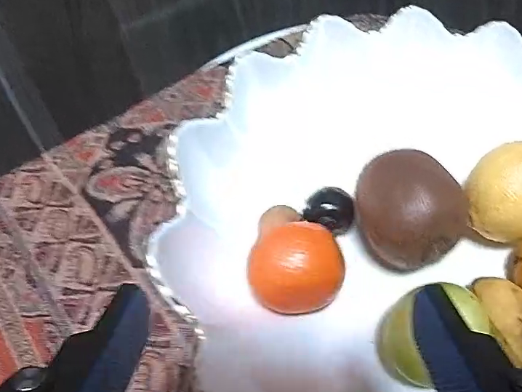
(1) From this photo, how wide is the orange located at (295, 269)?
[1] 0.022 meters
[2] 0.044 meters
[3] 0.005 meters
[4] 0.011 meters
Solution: 2
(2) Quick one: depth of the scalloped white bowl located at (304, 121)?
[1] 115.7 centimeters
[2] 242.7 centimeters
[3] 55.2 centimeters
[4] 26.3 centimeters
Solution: 4
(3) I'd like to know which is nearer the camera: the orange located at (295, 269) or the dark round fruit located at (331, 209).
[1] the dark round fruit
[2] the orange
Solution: 2
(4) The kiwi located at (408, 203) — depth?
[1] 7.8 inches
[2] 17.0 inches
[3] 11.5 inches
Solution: 1
